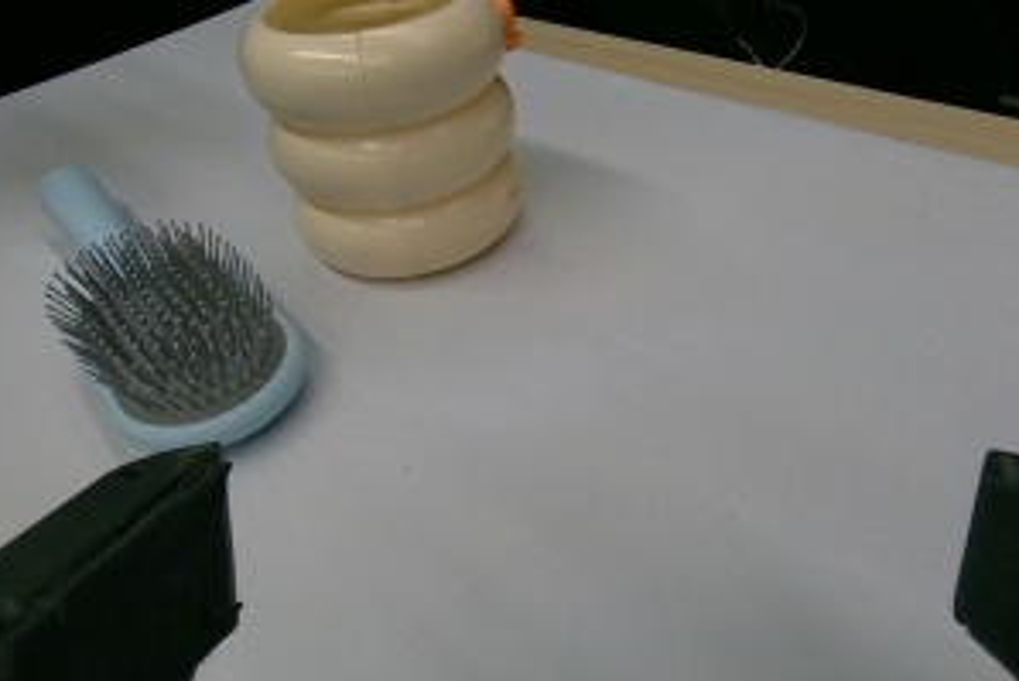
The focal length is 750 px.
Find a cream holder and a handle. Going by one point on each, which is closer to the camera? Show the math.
Cream holder: at (371, 73), depth ≈ 25.4 cm
Handle: at (80, 207), depth ≈ 34.5 cm
Depths: 25.4 < 34.5
Closer to the camera: cream holder
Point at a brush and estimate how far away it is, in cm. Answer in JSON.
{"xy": [179, 333], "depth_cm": 25.2}
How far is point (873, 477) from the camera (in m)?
0.220
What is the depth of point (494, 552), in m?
0.217
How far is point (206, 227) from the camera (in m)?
0.371
